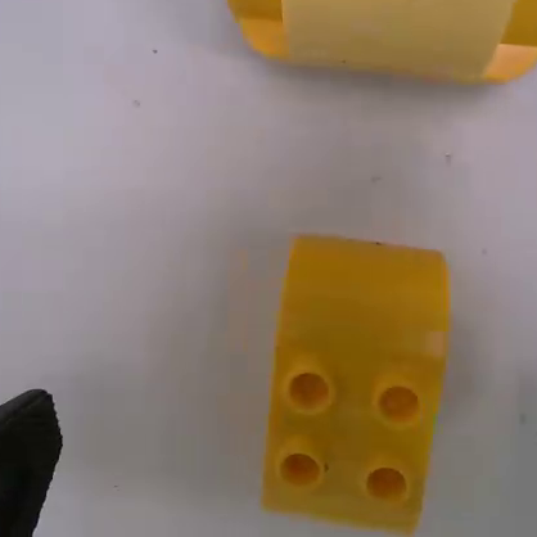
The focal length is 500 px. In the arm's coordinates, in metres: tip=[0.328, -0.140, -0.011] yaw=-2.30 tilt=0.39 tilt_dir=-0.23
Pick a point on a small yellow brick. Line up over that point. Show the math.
Small yellow brick: pixel (356, 346)
Where the gripper would land: (302, 415)
Offset right in the image ~ 0.011 m
Offset up in the image ~ 0.015 m
Image right, in the arm's axes = (cos(yaw), sin(yaw)) = (cos(-2.30), sin(-2.30)) = (-0.666, -0.746)
Image up, in the arm's axes = (-sin(yaw), cos(yaw)) = (0.746, -0.666)
Move = offset right * image right + offset up * image up = 0.011 * (-0.666, -0.746) + 0.015 * (0.746, -0.666) = (0.004, -0.018) m
Goal = tip + move = (0.328, -0.140) + (0.004, -0.018) = (0.332, -0.158) m
Length of the move = sqrt(0.004**2 + (-0.018)**2) = 0.018 m
Lined up to begin with (within 0.02 m)? 0.018 < 0.02, so yes
